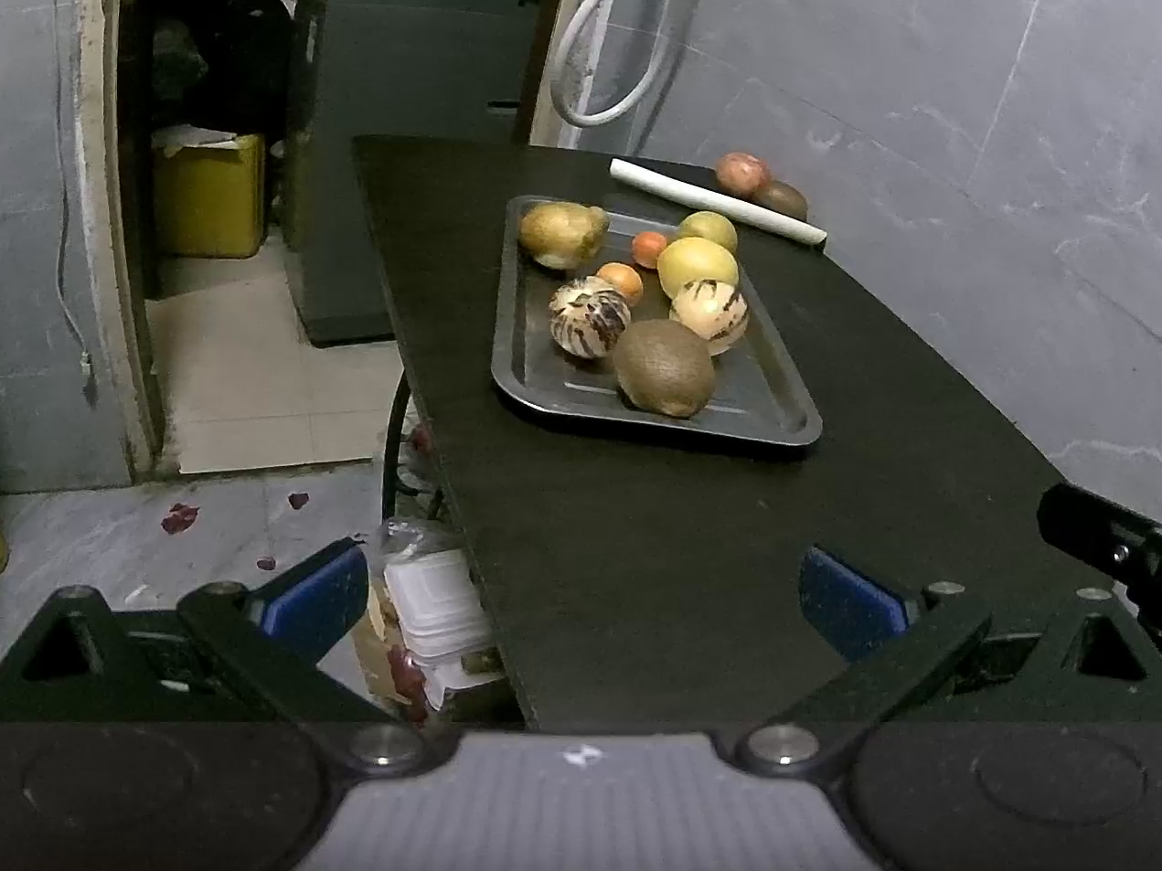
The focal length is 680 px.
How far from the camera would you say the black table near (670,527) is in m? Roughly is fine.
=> 0.33
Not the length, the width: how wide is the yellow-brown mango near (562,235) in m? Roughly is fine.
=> 0.06
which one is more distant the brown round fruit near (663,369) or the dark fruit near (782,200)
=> dark fruit
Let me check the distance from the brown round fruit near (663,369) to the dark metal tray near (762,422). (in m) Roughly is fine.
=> 0.09
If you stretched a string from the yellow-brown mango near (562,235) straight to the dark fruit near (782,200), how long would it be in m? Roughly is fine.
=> 0.35
